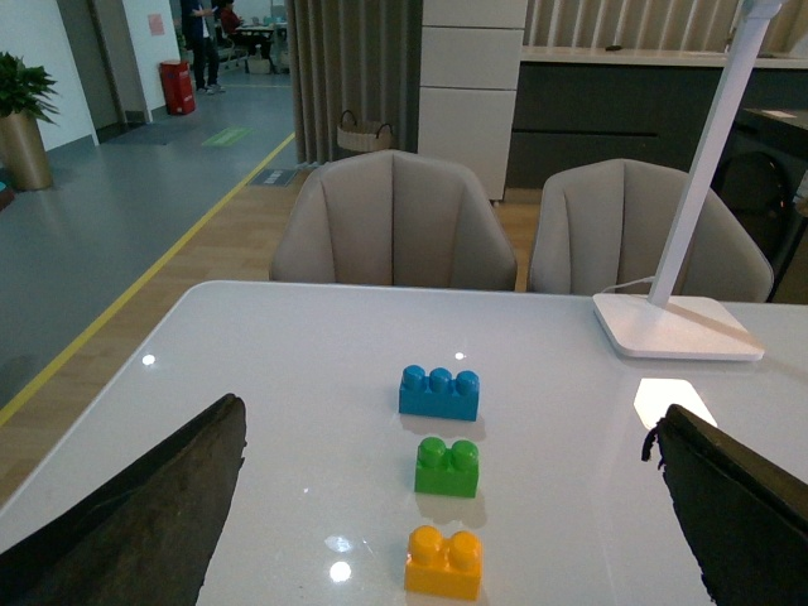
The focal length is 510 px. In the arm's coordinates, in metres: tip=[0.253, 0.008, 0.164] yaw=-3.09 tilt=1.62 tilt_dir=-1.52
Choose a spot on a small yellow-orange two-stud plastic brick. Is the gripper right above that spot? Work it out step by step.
Small yellow-orange two-stud plastic brick: pixel (445, 567)
Spot straight below the gripper: below the picture
Error right in the picture ≈ 0.035 m
Error up in the picture ≈ 0.183 m
Picture right, in the arm's axes = (cos(yaw), sin(yaw)) = (cos(-3.09), sin(-3.09)) = (-0.999, -0.052)
Picture up, in the arm's axes = (-sin(yaw), cos(yaw)) = (0.052, -0.999)
Move = error right × picture right + error up × picture up = 0.035 × (-0.999, -0.052) + 0.183 × (0.052, -0.999) = (-0.025, -0.185) m
Target = tip + move = (0.253, 0.008) + (-0.025, -0.185) = (0.228, -0.177) m
Distance to move = √((-0.025)² + (-0.185)²) = 0.187 m
Lined up (within 0.02 m)? 0.187 ≥ 0.02, so no
